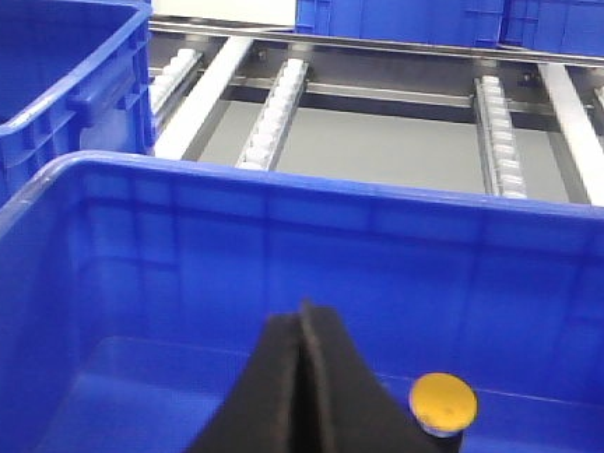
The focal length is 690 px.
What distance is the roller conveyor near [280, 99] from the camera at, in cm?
The camera is 96.0 cm from the roller conveyor near [280, 99].
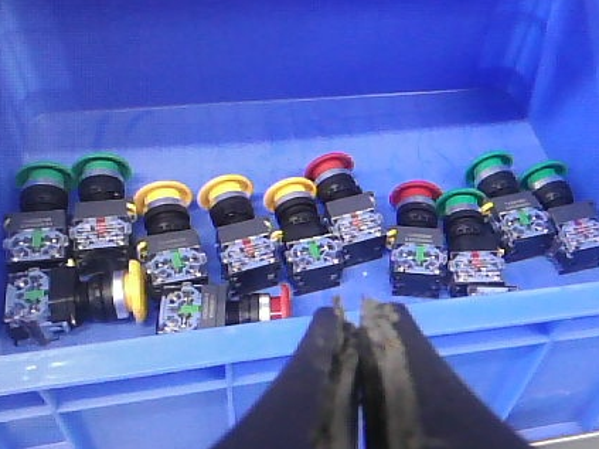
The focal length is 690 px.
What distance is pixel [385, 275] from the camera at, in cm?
The camera is 47.3 cm from pixel [385, 275].
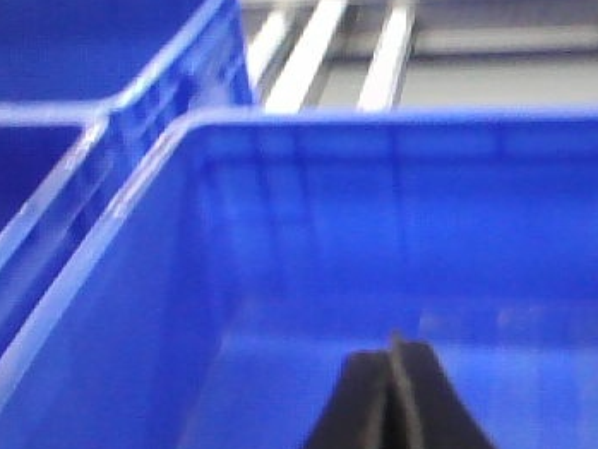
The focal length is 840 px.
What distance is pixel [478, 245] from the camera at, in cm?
The camera is 57.7 cm from pixel [478, 245].
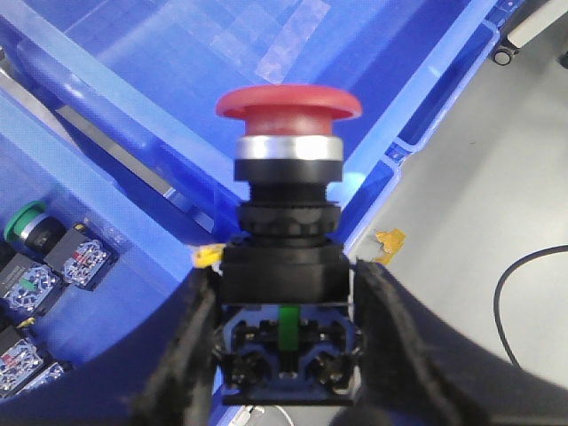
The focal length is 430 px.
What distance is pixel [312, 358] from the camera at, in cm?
The camera is 10.9 cm from pixel [312, 358].
